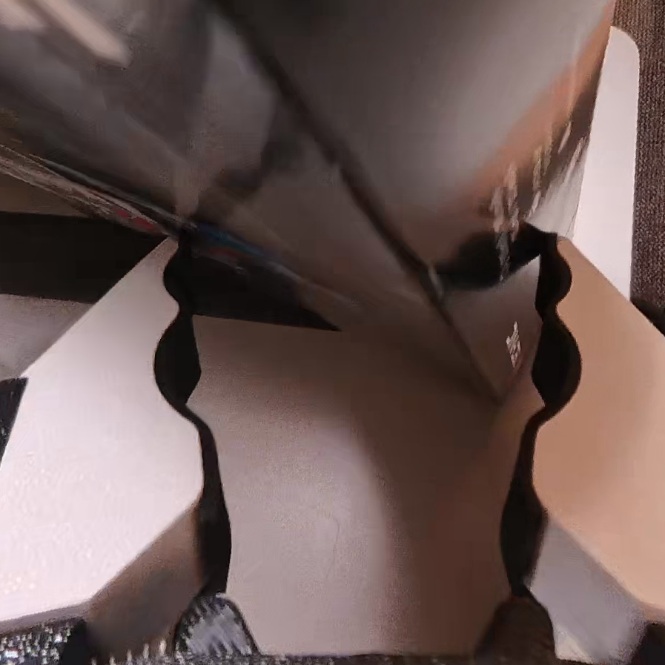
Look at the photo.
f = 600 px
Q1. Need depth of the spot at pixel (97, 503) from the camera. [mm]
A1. Roughly 75 mm from the viewpoint.

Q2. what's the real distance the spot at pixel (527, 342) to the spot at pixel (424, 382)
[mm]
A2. That's roughly 52 mm.

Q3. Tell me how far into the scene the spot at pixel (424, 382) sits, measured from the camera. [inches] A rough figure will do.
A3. 10 in.

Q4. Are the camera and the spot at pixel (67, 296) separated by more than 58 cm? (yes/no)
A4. no

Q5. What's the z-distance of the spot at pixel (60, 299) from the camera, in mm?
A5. Close to 310 mm.

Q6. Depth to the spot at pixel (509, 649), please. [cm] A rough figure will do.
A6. 6 cm from the camera.

